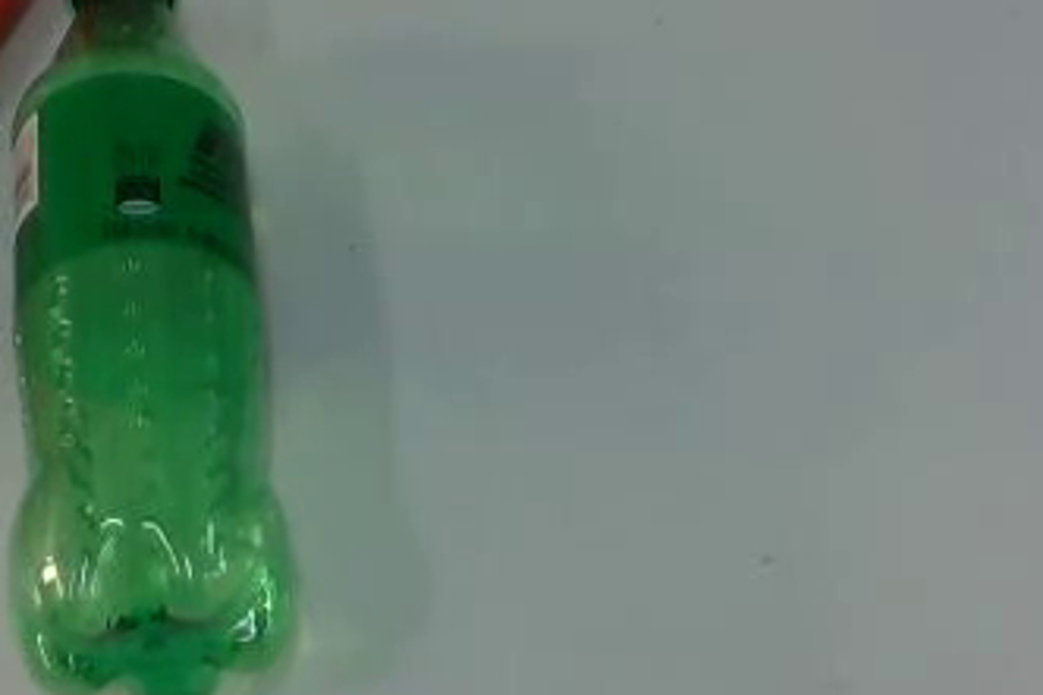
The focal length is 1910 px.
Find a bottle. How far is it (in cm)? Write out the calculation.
Pixel: (149, 529)
Opposite edges: (17, 320), (262, 320)
Size in the image = 262 - 17 = 245 px
True size ≈ 5.7 cm
Depth = focal length × true size / size in the image = 1910 × 5.7 / 245 = 44.4 cm
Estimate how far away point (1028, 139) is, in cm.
54.9
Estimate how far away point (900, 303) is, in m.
0.512
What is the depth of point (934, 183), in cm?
53.9
